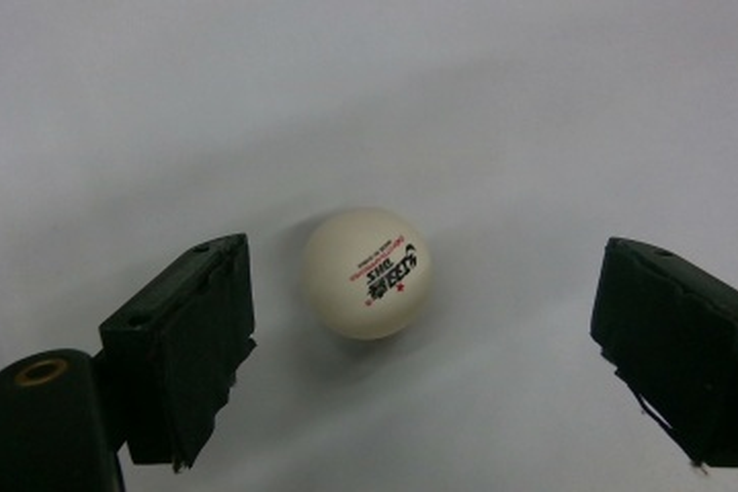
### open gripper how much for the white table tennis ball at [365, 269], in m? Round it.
0.04 m

